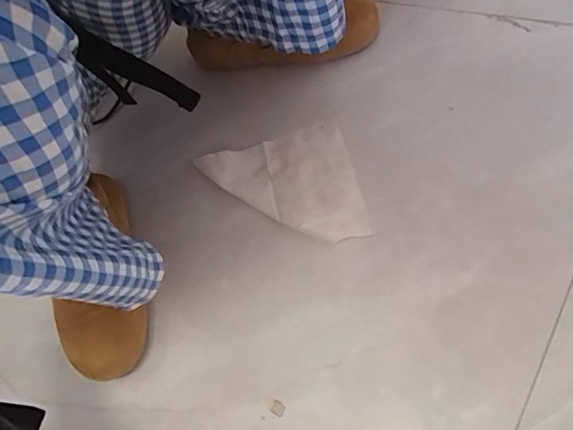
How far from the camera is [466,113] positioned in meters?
0.412

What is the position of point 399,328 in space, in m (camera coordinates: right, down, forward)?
(0.099, 0.098, 0.376)

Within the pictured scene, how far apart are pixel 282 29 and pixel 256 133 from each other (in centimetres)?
15.1

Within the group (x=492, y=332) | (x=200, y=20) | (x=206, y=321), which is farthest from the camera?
(x=206, y=321)

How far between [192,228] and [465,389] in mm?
309

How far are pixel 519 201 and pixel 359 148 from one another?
0.521 ft

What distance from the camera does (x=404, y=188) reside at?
41.7cm

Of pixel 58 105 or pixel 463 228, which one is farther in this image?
pixel 463 228

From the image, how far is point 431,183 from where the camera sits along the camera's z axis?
0.407 meters

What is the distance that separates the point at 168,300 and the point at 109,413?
12.2 cm

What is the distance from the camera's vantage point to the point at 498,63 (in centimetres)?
41.9

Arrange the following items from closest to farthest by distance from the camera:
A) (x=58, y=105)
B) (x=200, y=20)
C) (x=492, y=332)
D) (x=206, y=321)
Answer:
(x=58, y=105)
(x=492, y=332)
(x=200, y=20)
(x=206, y=321)

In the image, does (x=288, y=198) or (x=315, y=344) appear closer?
(x=315, y=344)

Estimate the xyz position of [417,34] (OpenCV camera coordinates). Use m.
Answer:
(0.142, -0.195, 0.460)

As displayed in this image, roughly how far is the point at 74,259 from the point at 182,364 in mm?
198

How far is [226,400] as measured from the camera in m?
0.400

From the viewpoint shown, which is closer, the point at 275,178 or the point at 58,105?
the point at 58,105

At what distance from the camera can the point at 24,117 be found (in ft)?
0.585

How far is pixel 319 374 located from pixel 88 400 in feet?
0.813

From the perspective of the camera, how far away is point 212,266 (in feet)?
1.507

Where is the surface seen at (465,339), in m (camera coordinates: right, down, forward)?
(0.147, 0.102, 0.356)

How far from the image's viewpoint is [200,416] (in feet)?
1.323

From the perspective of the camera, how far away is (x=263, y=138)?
0.517 meters
